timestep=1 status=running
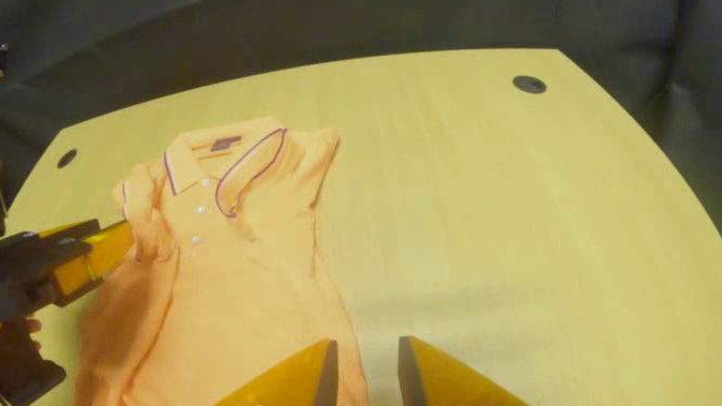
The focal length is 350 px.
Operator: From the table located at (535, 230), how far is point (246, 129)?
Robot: 405 mm
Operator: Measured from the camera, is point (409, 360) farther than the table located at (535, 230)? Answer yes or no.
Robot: no
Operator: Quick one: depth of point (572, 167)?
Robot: 351 mm
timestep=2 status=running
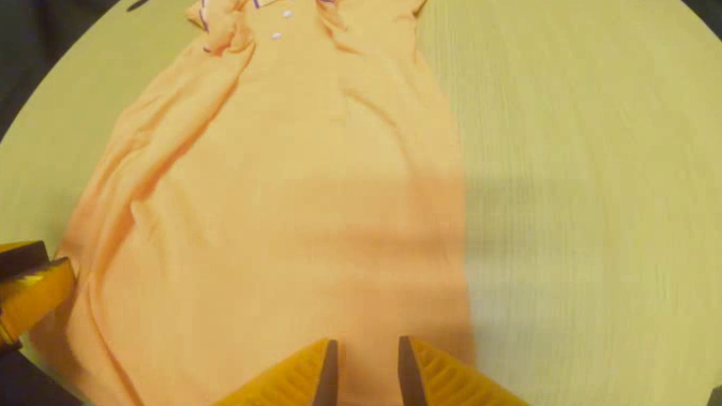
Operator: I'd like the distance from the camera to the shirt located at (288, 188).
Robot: 214 mm
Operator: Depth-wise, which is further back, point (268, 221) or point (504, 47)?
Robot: point (504, 47)
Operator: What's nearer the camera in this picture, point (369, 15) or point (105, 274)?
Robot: point (105, 274)
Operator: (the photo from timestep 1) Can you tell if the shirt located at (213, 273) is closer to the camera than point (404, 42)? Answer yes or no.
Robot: yes
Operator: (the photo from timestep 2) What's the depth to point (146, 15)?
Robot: 424 mm
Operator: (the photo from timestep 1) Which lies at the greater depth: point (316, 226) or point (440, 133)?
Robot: point (440, 133)
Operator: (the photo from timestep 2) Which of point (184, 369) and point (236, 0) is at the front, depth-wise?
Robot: point (184, 369)
